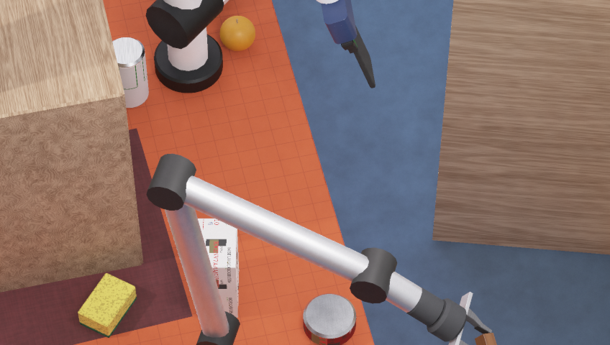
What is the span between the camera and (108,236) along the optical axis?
3424 mm

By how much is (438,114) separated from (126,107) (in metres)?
1.08

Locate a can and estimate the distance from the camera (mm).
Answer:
(329, 319), 3410 mm

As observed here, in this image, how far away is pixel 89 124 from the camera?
10.425 feet

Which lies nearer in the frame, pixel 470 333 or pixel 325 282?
pixel 325 282

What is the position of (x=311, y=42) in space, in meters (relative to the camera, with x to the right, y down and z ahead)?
(0.015, -0.286, 4.716)

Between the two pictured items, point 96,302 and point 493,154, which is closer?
point 96,302

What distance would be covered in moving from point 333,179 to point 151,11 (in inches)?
39.47

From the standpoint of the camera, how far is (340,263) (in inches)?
117.15

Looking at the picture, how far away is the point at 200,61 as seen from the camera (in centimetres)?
369.6

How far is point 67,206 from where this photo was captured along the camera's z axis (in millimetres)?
3332

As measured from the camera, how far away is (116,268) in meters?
3.50

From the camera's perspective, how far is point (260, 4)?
3836mm

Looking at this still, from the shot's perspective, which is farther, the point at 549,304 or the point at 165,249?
the point at 549,304

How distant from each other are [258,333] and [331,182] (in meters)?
1.10

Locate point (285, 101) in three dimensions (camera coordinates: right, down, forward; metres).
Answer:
(-0.034, -0.123, 3.708)

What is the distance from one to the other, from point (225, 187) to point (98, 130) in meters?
0.45

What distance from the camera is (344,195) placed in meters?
4.48
